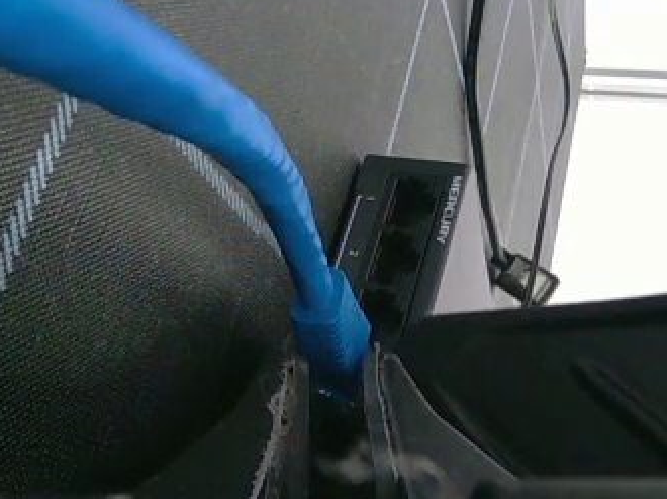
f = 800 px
distance camera the spot at pixel 649,370
Round it. 12 centimeters
Depth of the spot at pixel 611,126 from the viewer? Round it. 73 centimeters
How far into the scene is the spot at pixel 96,306, counting from the camera? Round it. 10 centimeters
Checking: how far is the spot at pixel 296,35 from my camera right now? Round it. 15 centimeters
How much distance separates the camera from the spot at pixel 585,328? Round it. 13 centimeters
Measure the spot at pixel 649,370 to the spot at pixel 611,126, straight line. Round it. 66 centimeters
How far is the spot at pixel 296,35 located from the spot at pixel 96,306? Round it. 7 centimeters
